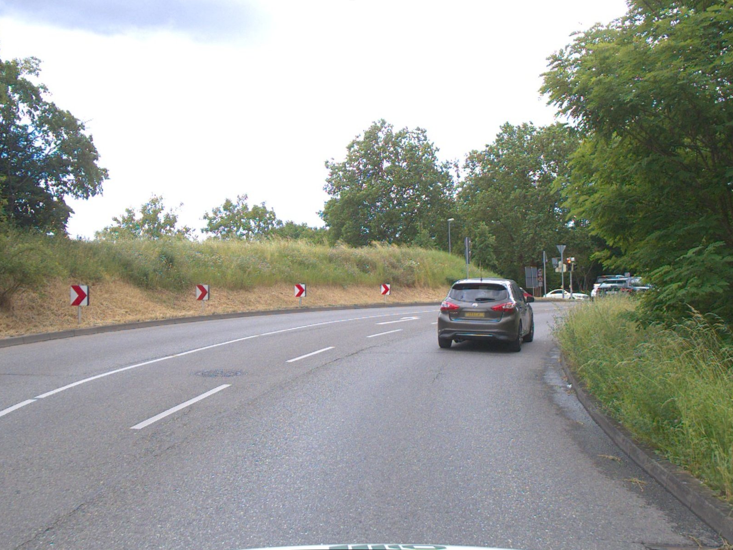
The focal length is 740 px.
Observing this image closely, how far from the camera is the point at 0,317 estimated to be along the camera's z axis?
1759 cm

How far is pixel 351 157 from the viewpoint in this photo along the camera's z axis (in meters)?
73.5

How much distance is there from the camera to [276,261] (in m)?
36.7

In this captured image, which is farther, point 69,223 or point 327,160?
point 327,160

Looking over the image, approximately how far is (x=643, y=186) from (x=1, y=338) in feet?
40.1

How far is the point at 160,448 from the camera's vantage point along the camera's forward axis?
21.3 feet

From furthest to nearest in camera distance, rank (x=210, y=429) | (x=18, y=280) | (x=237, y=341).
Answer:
(x=18, y=280), (x=237, y=341), (x=210, y=429)

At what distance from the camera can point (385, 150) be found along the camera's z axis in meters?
73.0

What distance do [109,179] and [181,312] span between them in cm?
605

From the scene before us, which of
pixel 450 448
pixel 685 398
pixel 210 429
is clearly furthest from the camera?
pixel 210 429

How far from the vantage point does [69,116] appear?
2629 centimetres

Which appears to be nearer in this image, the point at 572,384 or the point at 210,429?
the point at 210,429

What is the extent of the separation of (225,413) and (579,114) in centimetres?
542

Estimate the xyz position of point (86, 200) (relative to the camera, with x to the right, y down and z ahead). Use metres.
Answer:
(-9.99, -2.54, 26.17)

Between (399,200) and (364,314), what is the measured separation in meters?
44.7

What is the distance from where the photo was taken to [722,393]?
18.8ft

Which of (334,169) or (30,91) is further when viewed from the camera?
(334,169)

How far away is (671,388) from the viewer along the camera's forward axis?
19.9ft

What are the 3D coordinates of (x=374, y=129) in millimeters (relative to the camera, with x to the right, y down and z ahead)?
(791, -13993, 74619)

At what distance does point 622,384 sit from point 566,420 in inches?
41.5

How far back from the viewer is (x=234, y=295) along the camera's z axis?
30.7 m

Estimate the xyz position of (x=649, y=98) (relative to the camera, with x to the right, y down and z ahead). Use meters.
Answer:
(2.97, -1.76, 7.82)

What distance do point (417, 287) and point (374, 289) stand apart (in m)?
4.76
